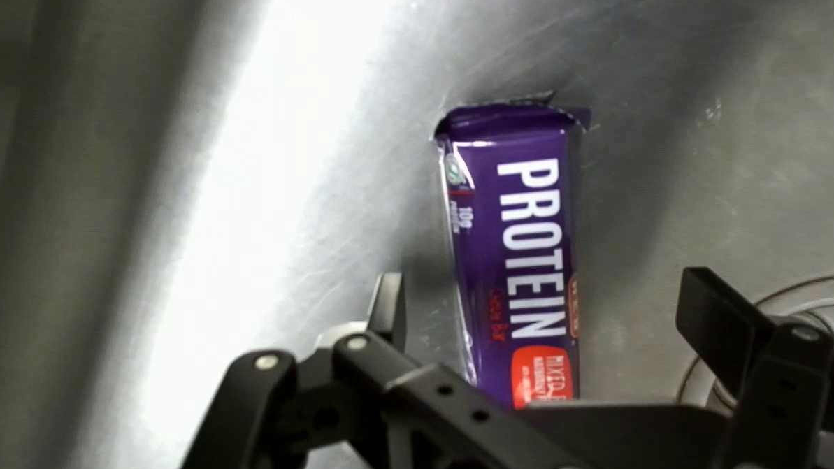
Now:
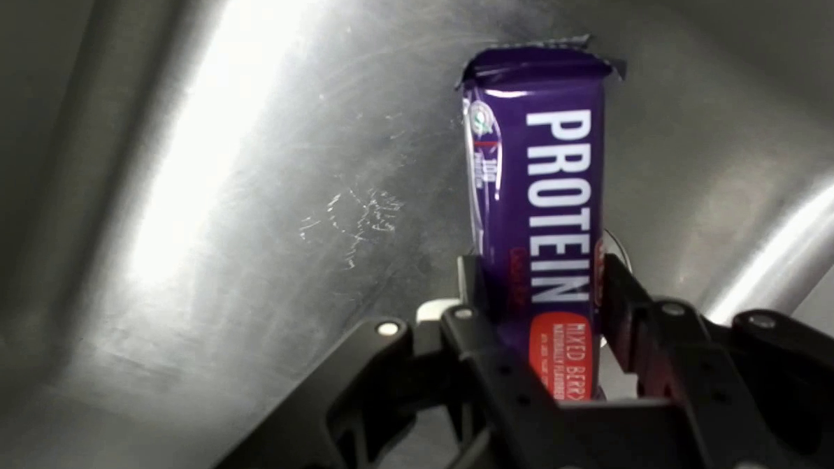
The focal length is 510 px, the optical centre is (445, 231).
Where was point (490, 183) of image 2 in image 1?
moved
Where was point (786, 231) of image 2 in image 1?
out of view
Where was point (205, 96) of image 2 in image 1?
[262, 117]
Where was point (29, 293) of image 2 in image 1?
out of view
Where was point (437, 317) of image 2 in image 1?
moved
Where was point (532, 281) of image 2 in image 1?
moved
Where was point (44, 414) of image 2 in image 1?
out of view
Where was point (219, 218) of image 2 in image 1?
[290, 319]
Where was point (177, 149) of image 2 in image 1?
[220, 212]
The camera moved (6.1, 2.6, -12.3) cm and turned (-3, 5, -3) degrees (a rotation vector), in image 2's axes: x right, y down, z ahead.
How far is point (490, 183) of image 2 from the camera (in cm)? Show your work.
In image 1: it moved, so can't triangulate
Depth by eye ≈ 14.1 cm
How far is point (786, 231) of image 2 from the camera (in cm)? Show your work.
In image 1: out of view, so can't triangulate
Depth by eye ≈ 32.3 cm
